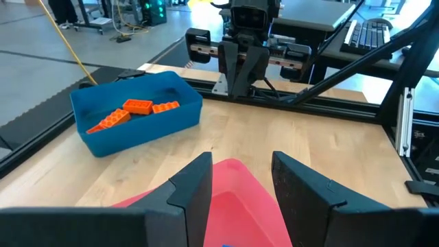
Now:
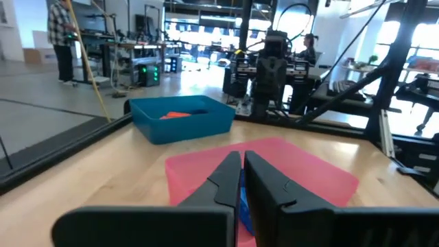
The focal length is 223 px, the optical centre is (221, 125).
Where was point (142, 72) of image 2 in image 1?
[145, 8]
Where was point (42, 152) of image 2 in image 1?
[51, 110]
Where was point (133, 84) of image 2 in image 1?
[138, 23]
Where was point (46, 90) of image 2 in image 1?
[49, 38]
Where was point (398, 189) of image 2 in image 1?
hidden
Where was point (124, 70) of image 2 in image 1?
[126, 7]
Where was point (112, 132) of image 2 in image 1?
[54, 137]
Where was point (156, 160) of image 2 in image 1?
[91, 186]
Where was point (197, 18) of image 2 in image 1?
out of view
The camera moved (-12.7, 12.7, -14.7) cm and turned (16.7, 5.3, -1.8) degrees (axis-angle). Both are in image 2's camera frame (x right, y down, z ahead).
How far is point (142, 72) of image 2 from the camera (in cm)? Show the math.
Match in image 1: (145, 8)
Lens distortion: small
Without the rotation = (145, 8) rotated by (-16.7, -5.3, 1.8) degrees = (133, 77)
Shift in x = 133 - 142 = -9 px, too small to triangulate
Depth by eye: about 464.0 cm
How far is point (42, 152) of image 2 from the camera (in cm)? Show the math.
Match in image 1: (51, 110)
Lens distortion: small
Without the rotation = (51, 110) rotated by (-16.7, -5.3, 1.8) degrees = (11, 171)
Shift in x = 11 - 42 = -31 px
Pixels from centre = 11 - 221 = -210 px
Depth = (focal length * move right - pixels from centre * move ahead) / shift = (223 * (-12.7) - (-210) * (-14.7)) / (-31) = (-2832.1 - 3087) / (-31) = -5919.1 / (-31) = 190.9 cm
